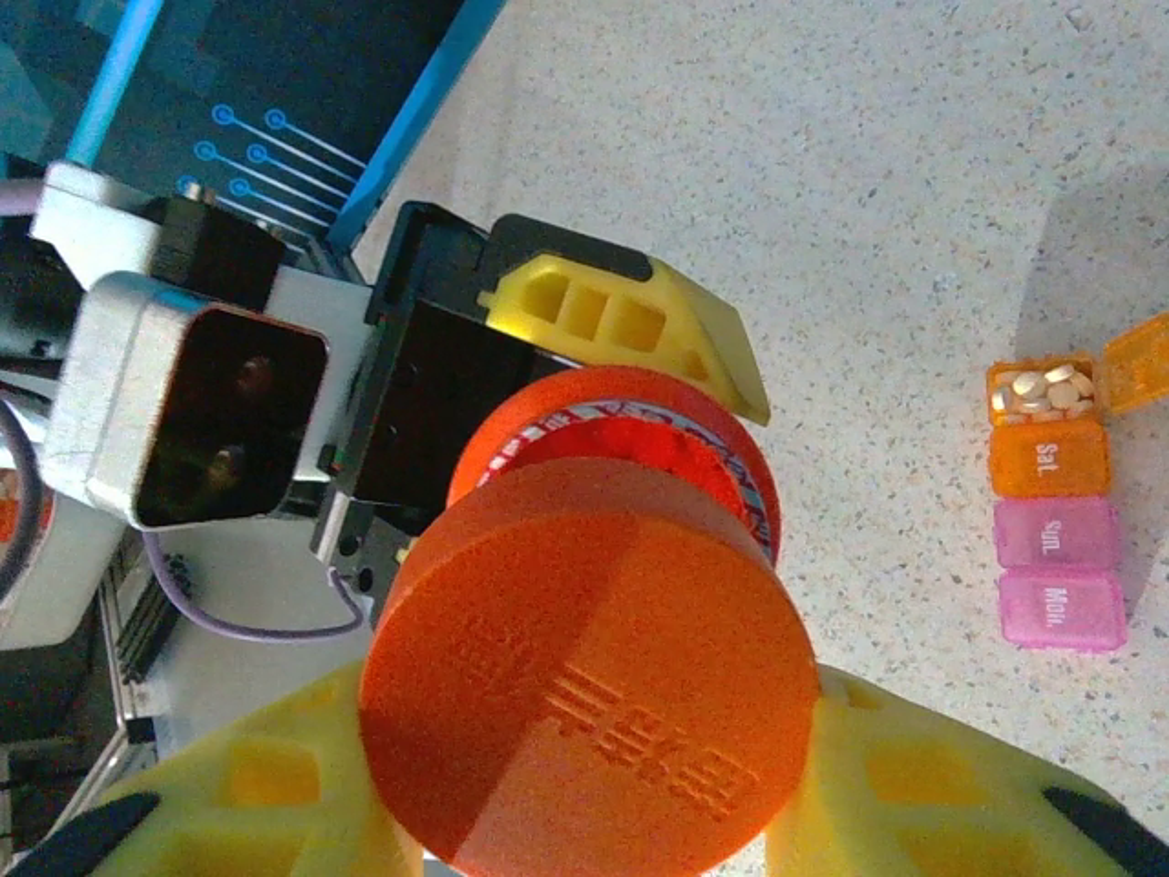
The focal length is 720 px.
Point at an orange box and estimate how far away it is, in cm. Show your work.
Pixel: (1036, 457)
Opposite edges: (1046, 423), (1051, 496)
Size in pixels = sqrt((1051 - 1046)**2 + (496 - 423)**2) = 73 px
Real size ~ 2.9 cm
Depth = focal length * real size / size in pixels = 720 * 2.9 / 73 = 28.6 cm
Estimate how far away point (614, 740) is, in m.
0.072
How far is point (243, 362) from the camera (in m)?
0.131
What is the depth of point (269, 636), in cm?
42.4
